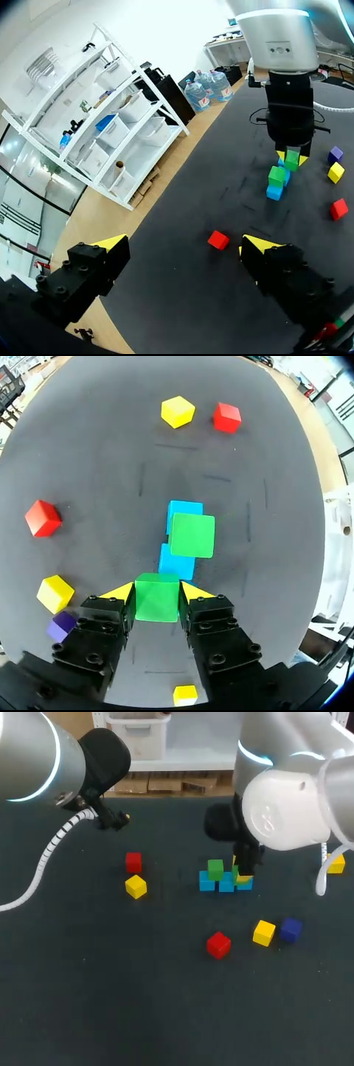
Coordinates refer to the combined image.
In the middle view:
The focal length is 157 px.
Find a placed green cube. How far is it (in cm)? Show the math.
Location: (192, 536)
Endpoints: (170, 533), (215, 537)
Size in the image = sqrt((215 - 170)^2 + (537 - 533)^2) = 45 px
Physical size: about 3.1 cm
Depth = focal length * physical size / size in the image = 157 * 3.1 / 45 = 10.8 cm
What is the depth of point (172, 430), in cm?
17.2
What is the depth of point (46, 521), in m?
0.130
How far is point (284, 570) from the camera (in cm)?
15.8
